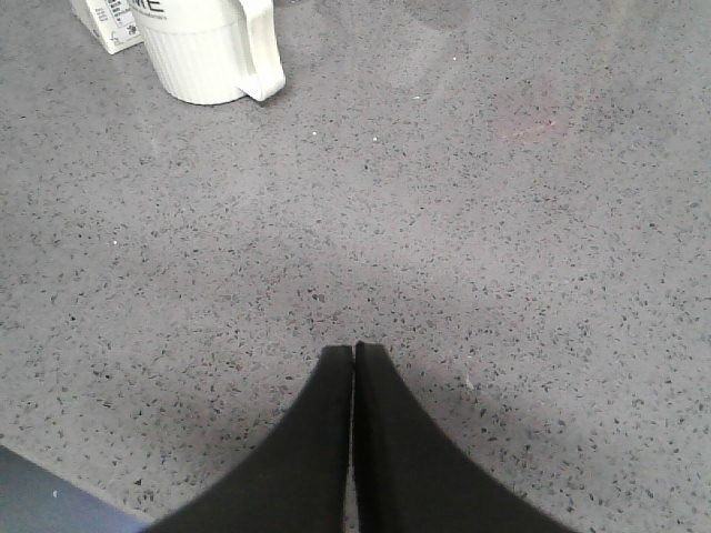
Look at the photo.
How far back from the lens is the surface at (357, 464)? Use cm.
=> About 9.7 centimetres from the camera.
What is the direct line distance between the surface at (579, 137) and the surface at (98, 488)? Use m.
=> Around 0.312 metres.
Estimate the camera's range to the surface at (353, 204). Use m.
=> About 0.308 metres from the camera.
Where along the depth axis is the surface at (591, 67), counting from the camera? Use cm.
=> Its depth is about 37.0 centimetres.
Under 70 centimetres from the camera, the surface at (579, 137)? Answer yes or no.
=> yes
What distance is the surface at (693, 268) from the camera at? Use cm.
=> Maybe 27.8 centimetres.
